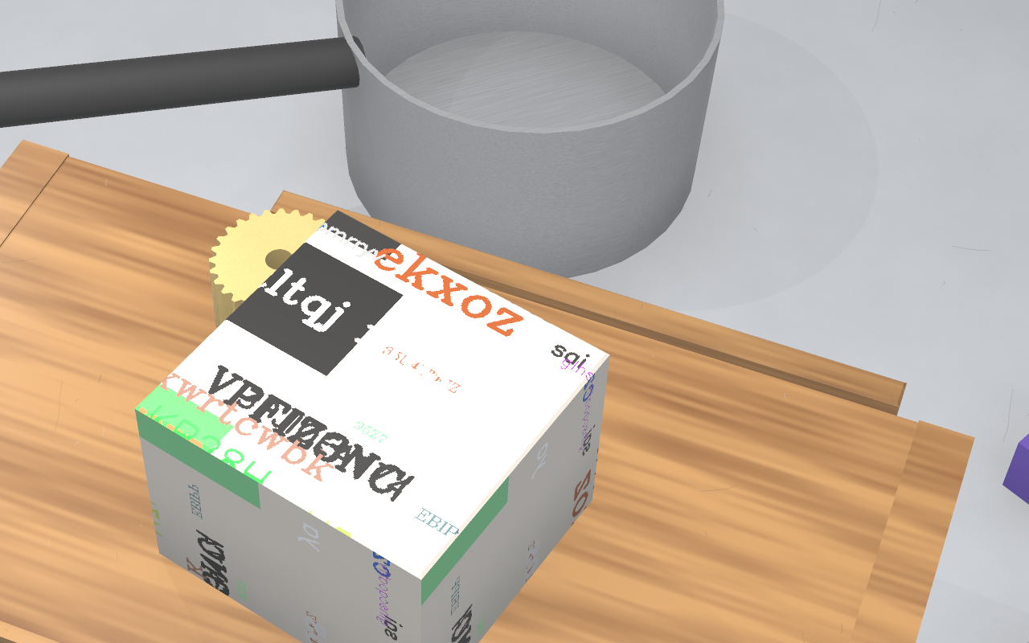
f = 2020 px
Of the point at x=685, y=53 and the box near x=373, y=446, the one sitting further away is the point at x=685, y=53.
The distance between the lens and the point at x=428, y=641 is 47.3 centimetres.
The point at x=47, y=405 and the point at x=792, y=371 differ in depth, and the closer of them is the point at x=47, y=405.
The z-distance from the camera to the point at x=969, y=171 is 95.8 centimetres.
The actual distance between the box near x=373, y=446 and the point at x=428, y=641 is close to 4.8 centimetres.
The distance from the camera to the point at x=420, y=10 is 97.1 centimetres.
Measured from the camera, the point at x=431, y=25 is 98.3 centimetres away.
